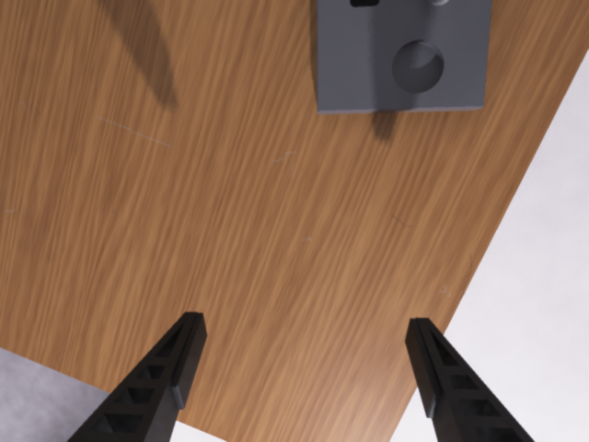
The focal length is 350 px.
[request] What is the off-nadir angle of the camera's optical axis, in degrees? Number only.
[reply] 13
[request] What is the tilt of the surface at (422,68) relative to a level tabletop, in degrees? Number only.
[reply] 0
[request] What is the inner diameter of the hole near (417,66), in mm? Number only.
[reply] 21
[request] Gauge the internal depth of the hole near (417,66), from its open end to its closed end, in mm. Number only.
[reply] 5
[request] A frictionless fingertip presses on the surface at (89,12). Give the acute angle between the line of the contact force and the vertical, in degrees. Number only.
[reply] 0
